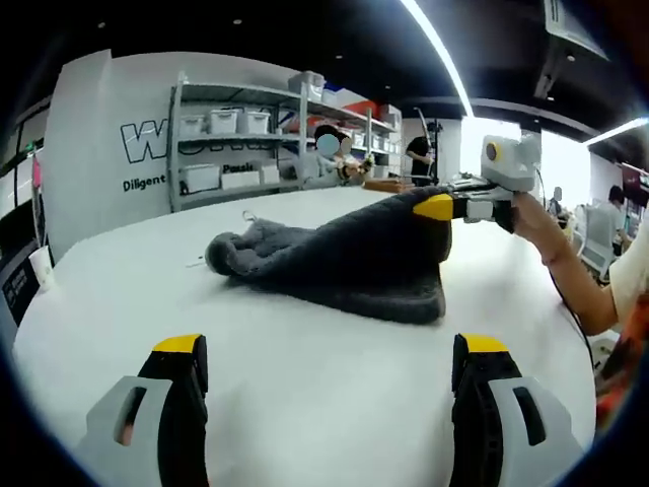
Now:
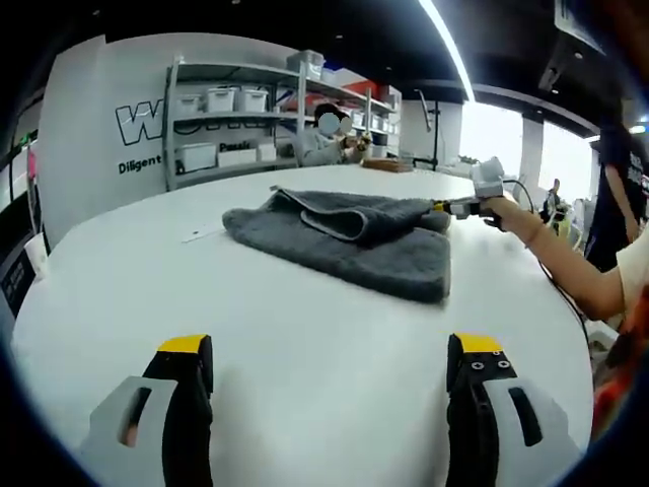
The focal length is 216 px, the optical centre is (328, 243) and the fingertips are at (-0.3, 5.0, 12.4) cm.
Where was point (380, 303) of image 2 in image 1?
[376, 328]
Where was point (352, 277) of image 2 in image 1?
[348, 306]
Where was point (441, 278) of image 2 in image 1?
[435, 300]
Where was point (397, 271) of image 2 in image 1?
[391, 296]
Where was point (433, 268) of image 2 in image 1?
[428, 291]
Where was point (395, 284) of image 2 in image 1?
[391, 308]
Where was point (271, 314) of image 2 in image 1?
[267, 340]
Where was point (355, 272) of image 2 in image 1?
[350, 300]
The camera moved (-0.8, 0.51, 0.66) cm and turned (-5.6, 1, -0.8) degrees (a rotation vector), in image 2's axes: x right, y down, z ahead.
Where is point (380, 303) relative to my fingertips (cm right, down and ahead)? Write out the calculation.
Match in image 1: (376, 328)
Lens distortion: small
Corrected for the turn = (376, 328) rotated by (5.6, -1, 0.8) degrees = (370, 305)
Parallax in x = 370 - 380 = -10 px
Pixels from centre = 370 - 328 = 42 px
Depth = (focal length * move right - pixels from centre * move ahead) / parallax = (216 * (-0.8) - 42 * 0.66) / (-10) = (-172.8 - 27.72) / (-10) = -200.52 / (-10) = 20.1 cm
Right of the camera: about 5.1 cm
Down from the camera: about 5.9 cm
From the fingertips = (right, down, depth) - fingertips = (5.1, 5.9, 20.1) - (-0.3, 5.0, 12.4) = (5.4, 0.9, 7.7) cm
If I closed now, would that point be between the fingertips? no
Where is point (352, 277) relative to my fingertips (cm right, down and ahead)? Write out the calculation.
Match in image 1: (348, 306)
Lens distortion: small
Corrected for the turn = (348, 306) rotated by (5.6, -1, 0.8) degrees = (343, 284)
Parallax in x = 343 - 352 = -9 px, too small to triangulate
Depth by eye: about 22.3 cm
Right of the camera = (x - centre x) * depth / focal length = (352 - 328) * 22.3 / 216 = 2.5 cm
Down from the camera = (y - centre y) * depth / focal length = (277 - 243) * 22.3 / 216 = 3.5 cm
From the fingertips = (right, down, depth) - fingertips = (2.5, 3.5, 22.3) - (-0.3, 5.0, 12.4) = (2.8, -1.5, 9.9) cm
If I closed now, would that point be between the fingertips? no
